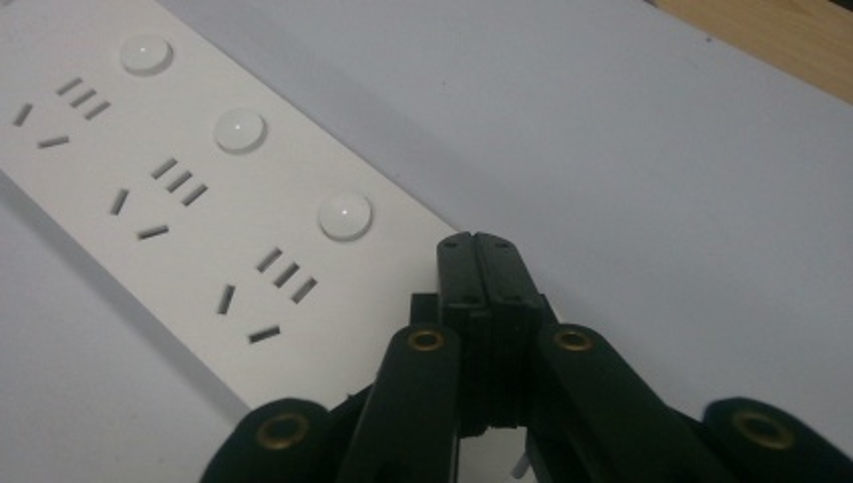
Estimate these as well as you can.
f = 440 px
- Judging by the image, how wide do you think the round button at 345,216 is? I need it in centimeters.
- Close to 1.4 cm.
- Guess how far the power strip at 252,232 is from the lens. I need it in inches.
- It's about 4.6 in away.
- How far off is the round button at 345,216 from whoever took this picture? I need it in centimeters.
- About 11.8 cm from the camera.
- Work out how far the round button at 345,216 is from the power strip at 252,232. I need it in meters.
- Around 0.025 m, point to point.
